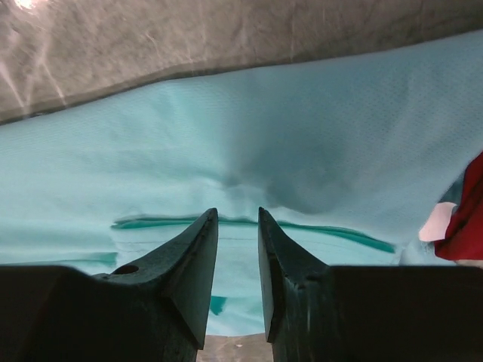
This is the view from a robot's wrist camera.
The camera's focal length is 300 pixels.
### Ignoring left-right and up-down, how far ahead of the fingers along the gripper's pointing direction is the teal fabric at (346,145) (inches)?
Still 0.6 in.

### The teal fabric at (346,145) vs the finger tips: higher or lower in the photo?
The teal fabric at (346,145) is higher in the photo.

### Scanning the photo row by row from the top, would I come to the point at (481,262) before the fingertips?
No.

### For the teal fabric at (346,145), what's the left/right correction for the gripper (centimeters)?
Estimate: 4.9 cm right.

